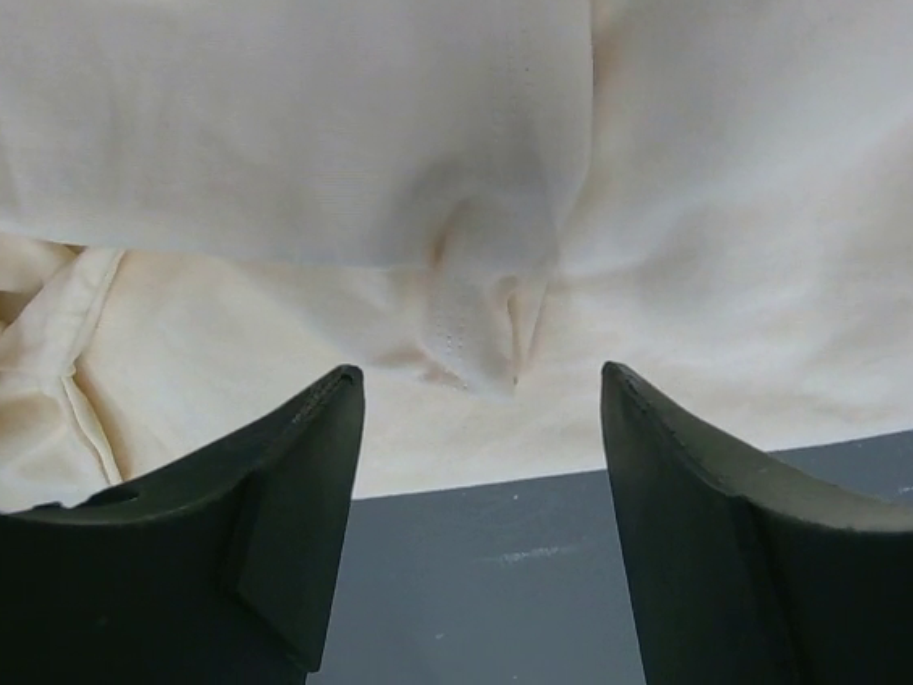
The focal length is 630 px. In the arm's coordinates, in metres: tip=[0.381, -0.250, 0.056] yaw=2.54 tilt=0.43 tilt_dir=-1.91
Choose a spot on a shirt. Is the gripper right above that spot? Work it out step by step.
Shirt: pixel (475, 306)
Going straight down, the gripper lands at: (489, 334)
Error right in the image ≈ -0.003 m
Error up in the image ≈ 0.009 m
Image right, in the arm's axes = (cos(yaw), sin(yaw)) = (cos(2.54), sin(2.54)) = (-0.824, 0.566)
Image up, in the arm's axes = (-sin(yaw), cos(yaw)) = (-0.566, -0.824)
Move = error right × image right + error up × image up = -0.003 × (-0.824, 0.566) + 0.009 × (-0.566, -0.824) = (-0.003, -0.009) m
Target = tip + move = (0.381, -0.250) + (-0.003, -0.009) = (0.378, -0.259) m
Distance to move = √((-0.003)² + (-0.009)²) = 0.009 m
Lined up (within 0.02 m)? 0.009 < 0.02, so yes
